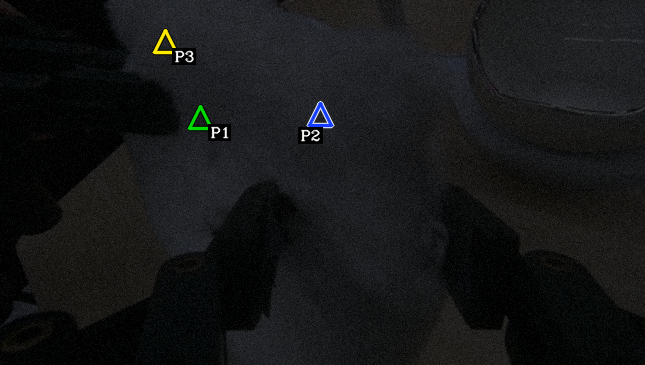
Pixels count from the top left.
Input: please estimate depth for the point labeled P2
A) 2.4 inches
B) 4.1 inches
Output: B
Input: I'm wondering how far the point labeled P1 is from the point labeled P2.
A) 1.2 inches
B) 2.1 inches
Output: B
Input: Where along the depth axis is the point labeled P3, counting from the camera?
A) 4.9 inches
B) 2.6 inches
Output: A
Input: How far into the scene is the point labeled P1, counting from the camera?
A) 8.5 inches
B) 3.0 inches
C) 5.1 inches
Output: C
